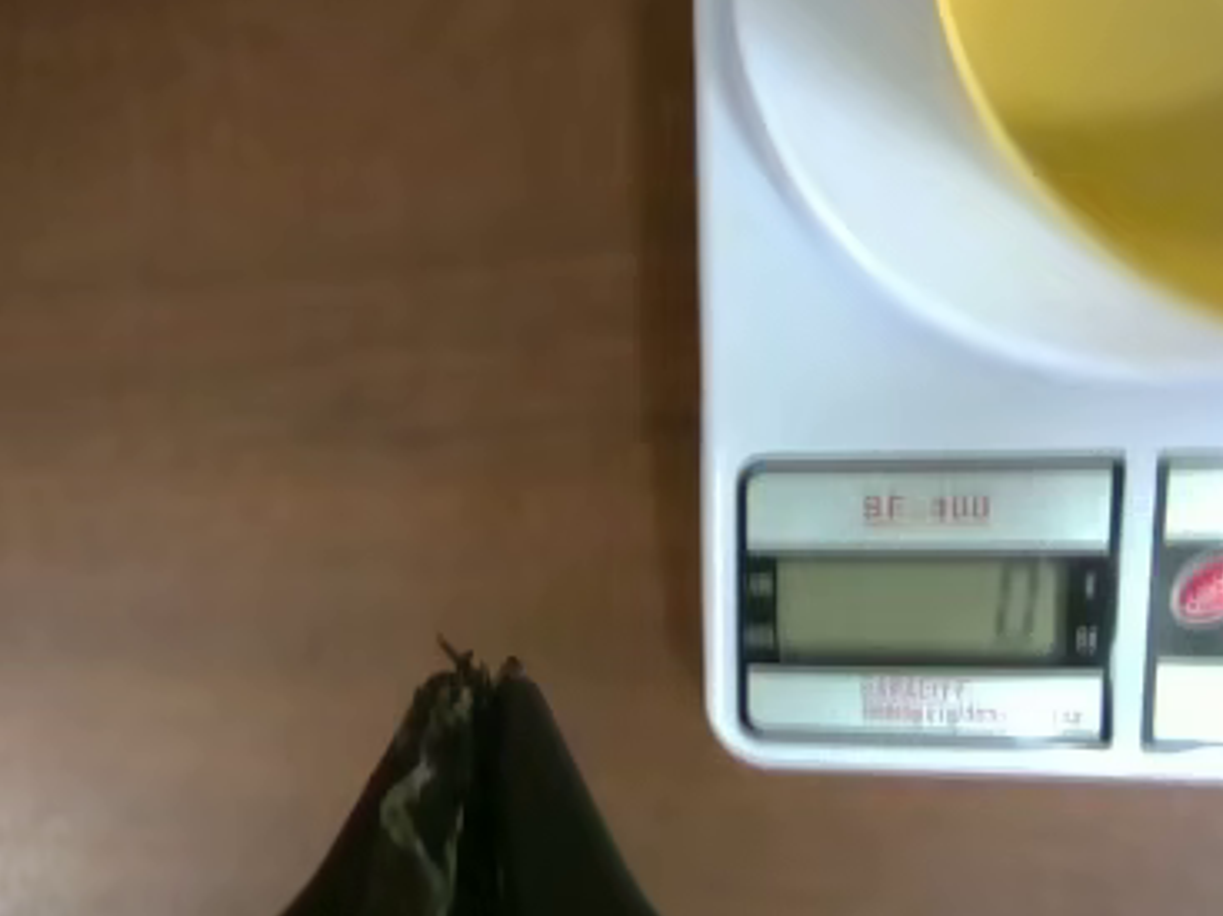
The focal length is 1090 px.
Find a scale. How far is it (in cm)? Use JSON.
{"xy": [1191, 571], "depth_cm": 19.5}
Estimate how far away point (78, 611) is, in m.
0.248
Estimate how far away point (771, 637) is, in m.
0.208
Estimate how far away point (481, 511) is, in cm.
23.4
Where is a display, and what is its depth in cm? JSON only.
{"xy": [978, 611], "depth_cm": 20.1}
